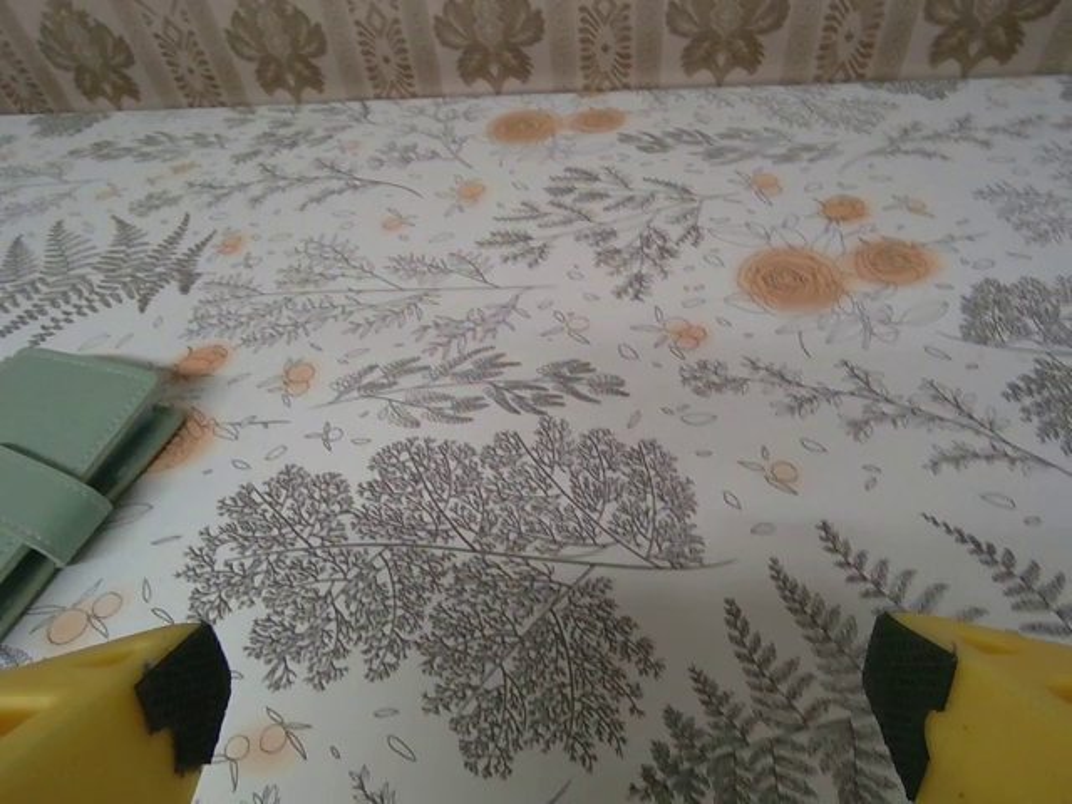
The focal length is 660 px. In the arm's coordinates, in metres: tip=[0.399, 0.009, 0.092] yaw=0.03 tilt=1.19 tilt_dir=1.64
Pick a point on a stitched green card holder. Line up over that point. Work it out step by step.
Stitched green card holder: at (84, 427)
Spot straight below the gripper: (579, 785)
Error right in the image: about -0.158 m
Error up in the image: about 0.105 m
Image right, in the arm's axes = (cos(yaw), sin(yaw)) = (cos(0.03), sin(0.03)) = (1.000, 0.030)
Image up, in the arm's axes = (-sin(yaw), cos(yaw)) = (-0.030, 1.000)
Move = error right * image right + error up * image up = -0.158 * (1.000, 0.030) + 0.105 * (-0.030, 1.000) = (-0.161, 0.100) m
Goal = tip + move = (0.399, 0.009) + (-0.161, 0.100) = (0.238, 0.109) m
Length of the move = sqrt((-0.161)^2 + 0.100^2) = 0.190 m
Lined up before moving (within 0.02 m)? 0.190 >= 0.02, so no
